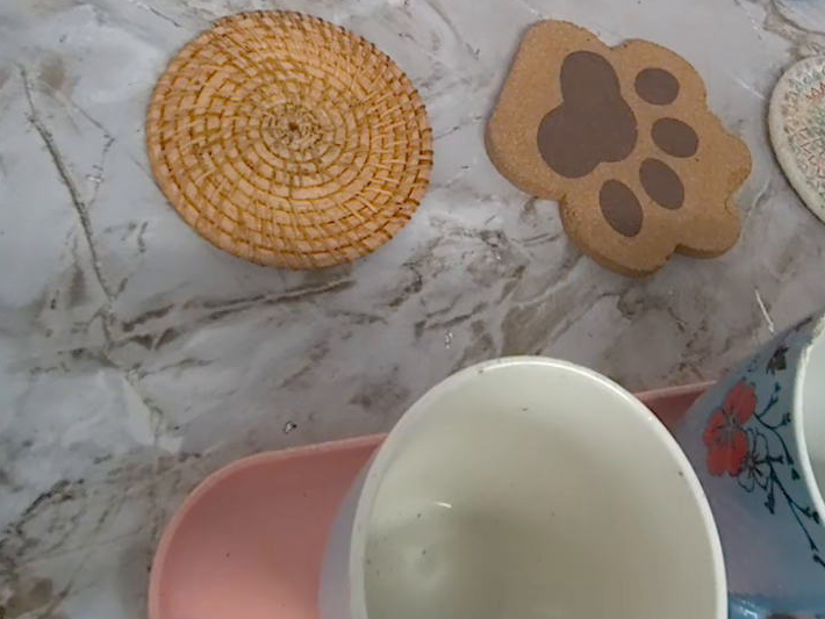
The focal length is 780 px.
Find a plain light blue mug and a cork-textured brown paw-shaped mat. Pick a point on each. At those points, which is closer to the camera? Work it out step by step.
Plain light blue mug: at (533, 577), depth: about 23.4 cm
Cork-textured brown paw-shaped mat: at (616, 144), depth: about 34.3 cm
Depths: 23.4 < 34.3
Closer to the camera: plain light blue mug
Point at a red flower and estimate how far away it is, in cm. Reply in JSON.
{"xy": [731, 431], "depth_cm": 21.4}
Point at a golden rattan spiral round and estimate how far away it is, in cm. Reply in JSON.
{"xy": [287, 139], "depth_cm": 29.6}
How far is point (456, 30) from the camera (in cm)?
35.1
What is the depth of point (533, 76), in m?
0.345
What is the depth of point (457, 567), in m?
0.247
